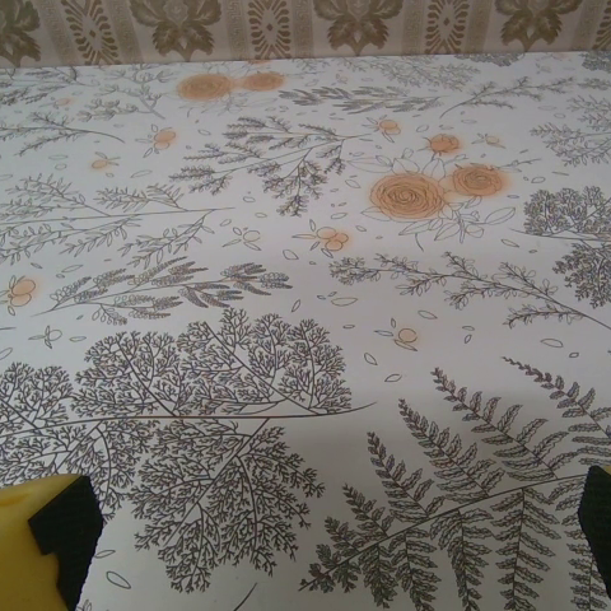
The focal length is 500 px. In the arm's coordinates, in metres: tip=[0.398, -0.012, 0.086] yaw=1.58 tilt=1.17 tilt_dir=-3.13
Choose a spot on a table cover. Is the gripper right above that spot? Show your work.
Table cover: pixel (337, 312)
Where the gripper would land: (344, 588)
Error right in the image ≈ 0.000 m
Error up in the image ≈ 0.106 m
Image right, in the arm's axes = (cos(yaw), sin(yaw)) = (cos(1.58), sin(1.58)) = (-0.009, 1.000)
Image up, in the arm's axes = (-sin(yaw), cos(yaw)) = (-1.000, -0.009)
Move = error right · image right + error up · image up = 0.000 · (-0.009, 1.000) + 0.106 · (-1.000, -0.009) = (-0.106, -0.001) m
Target = tip + move = (0.398, -0.012) + (-0.106, -0.001) = (0.292, -0.013) m
Distance to move = √((-0.106)² + (-0.001)²) = 0.106 m
Lined up (within 0.02 m)? 0.106 ≥ 0.02, so no
